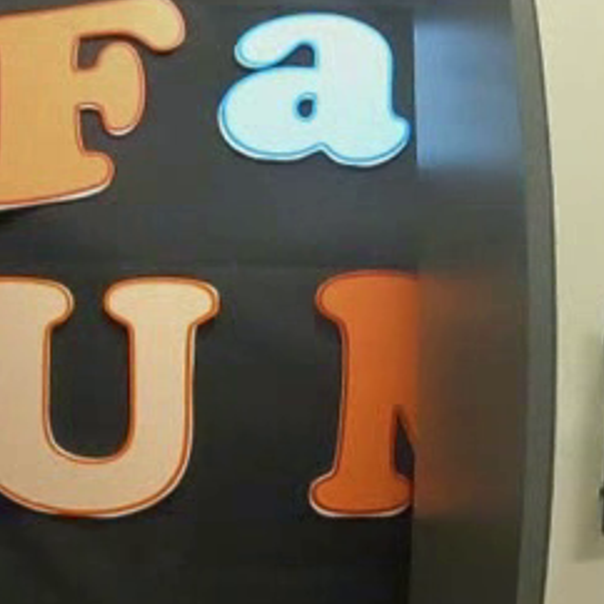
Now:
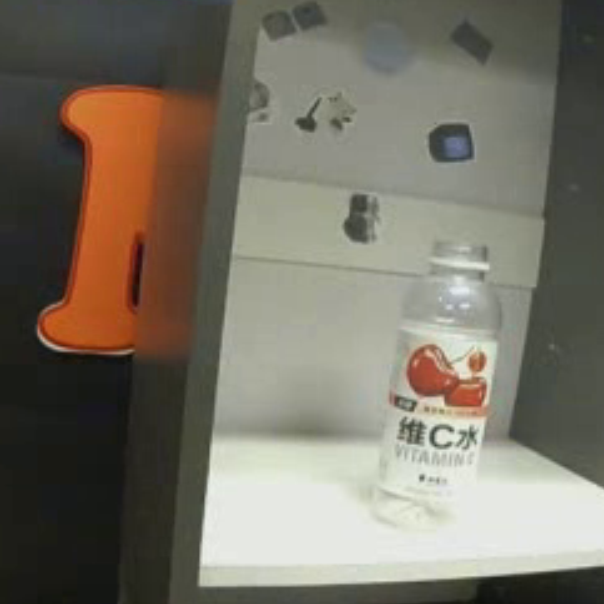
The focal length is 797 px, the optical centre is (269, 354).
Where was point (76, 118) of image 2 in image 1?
[330, 304]
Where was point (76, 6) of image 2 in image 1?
[312, 194]
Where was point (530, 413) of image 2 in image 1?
out of view
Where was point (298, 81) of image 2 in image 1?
hidden
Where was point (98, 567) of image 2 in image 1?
out of view
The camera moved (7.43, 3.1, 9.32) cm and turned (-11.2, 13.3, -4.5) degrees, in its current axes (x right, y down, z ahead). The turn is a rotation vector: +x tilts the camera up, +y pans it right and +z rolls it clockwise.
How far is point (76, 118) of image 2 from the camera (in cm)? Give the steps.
Same point in image 1: (330, 304)
Lens distortion: too large to triangulate
Estimated depth ≈ 76.6 cm
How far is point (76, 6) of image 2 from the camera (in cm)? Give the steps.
Same point in image 1: (312, 194)
Lens distortion: too large to triangulate
Estimated depth ≈ 76.1 cm
